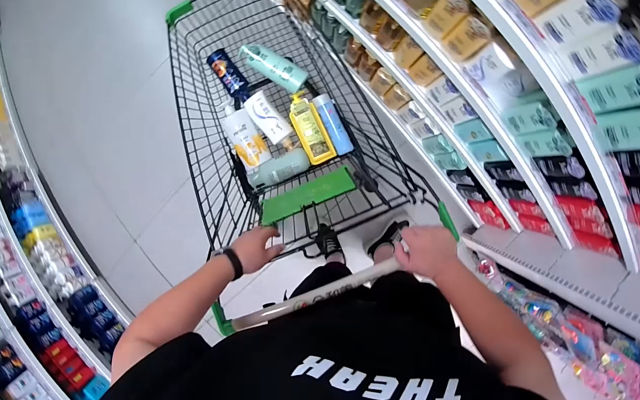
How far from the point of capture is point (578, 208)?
2.124 feet

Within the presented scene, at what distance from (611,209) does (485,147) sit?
0.517m

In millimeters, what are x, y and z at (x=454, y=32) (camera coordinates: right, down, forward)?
(317, -401, 619)

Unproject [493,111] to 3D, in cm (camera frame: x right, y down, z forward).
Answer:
(46.3, -23.8, 72.0)

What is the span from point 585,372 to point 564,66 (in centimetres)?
94.6

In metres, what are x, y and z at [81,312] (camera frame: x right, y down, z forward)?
(-1.280, 0.604, 1.217)

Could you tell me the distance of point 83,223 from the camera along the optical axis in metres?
1.577

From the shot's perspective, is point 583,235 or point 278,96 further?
point 278,96

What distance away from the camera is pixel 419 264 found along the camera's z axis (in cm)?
53.7

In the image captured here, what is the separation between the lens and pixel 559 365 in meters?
0.798

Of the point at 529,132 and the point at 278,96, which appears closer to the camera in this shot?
the point at 529,132

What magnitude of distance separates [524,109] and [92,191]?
7.043 feet

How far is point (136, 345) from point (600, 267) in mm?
1087

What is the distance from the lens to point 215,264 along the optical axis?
20.41 inches

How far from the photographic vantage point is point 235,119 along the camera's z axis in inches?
38.95

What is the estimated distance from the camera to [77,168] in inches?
61.53

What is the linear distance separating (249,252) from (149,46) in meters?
1.642

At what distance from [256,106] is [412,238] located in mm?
686

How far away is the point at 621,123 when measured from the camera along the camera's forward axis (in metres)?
0.338

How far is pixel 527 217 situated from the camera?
3.253 ft
